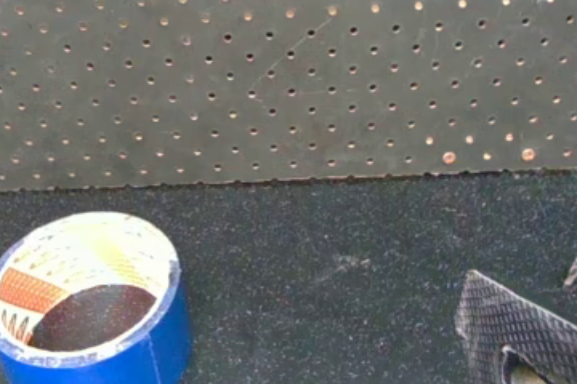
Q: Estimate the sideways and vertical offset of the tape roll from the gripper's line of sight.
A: 3.2 inches to the left, then 6.4 inches down.
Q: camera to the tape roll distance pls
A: About 11.9 inches.
